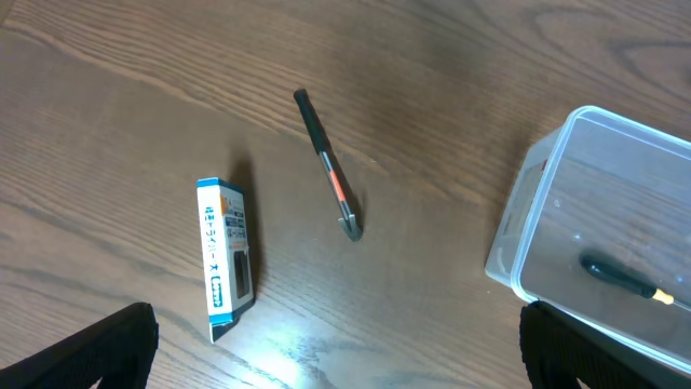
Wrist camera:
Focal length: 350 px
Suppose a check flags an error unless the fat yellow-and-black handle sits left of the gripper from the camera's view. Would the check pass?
no
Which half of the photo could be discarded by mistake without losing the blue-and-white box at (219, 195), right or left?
right
